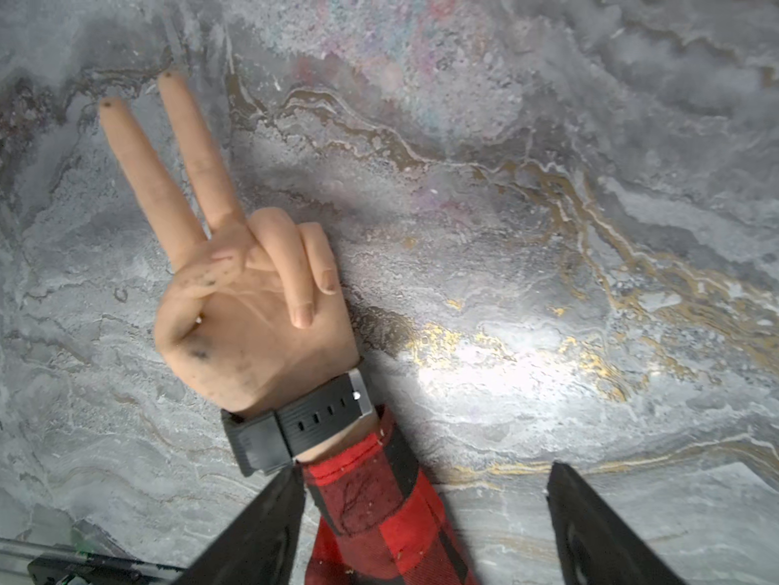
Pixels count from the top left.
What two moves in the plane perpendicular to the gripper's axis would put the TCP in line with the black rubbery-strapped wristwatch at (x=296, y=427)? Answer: Shift 6.4 centimeters left and 3.6 centimeters down.
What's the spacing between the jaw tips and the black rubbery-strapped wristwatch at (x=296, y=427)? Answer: 9.1 centimeters in a straight line.
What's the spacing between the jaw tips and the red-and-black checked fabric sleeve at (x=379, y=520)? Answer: 10.9 centimeters in a straight line.
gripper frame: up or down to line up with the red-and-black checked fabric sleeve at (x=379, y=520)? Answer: You'd move down.
